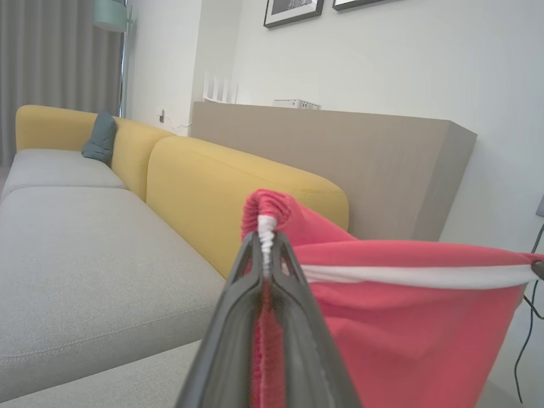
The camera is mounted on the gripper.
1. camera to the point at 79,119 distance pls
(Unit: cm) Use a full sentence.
In camera coordinates, the point at 79,119 has a depth of 222.5 centimetres.
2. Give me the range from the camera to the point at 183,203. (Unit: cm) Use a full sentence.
The depth of the point at 183,203 is 114.1 centimetres.
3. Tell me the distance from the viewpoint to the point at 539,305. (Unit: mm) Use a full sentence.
From the viewpoint of this photo, the point at 539,305 is 725 millimetres away.
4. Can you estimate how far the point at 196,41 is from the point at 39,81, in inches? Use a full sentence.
A string stretched from the point at 39,81 to the point at 196,41 would measure 82.8 inches.
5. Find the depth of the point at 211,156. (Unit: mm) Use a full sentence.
The point at 211,156 appears at a camera distance of 1058 millimetres.
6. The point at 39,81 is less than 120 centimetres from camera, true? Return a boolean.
false
